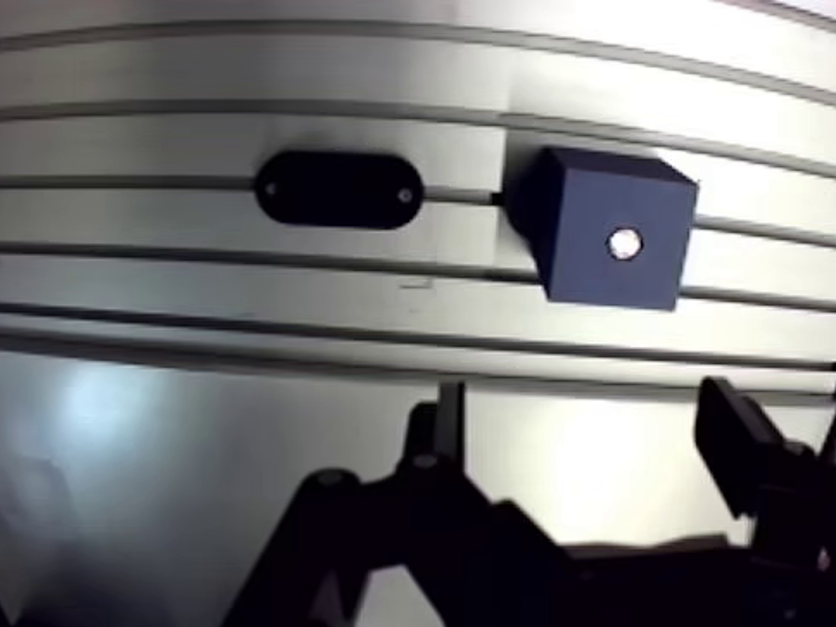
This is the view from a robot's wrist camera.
Prompt: On which side should I place a label so it sits over the dark blue block near (595, 197), right or left?
Response: right

Prompt: Which side of centre would the dark blue block near (595, 197) appear on in a copy of this photo wrongly mirrored left-to-right once, left or right?
Response: left

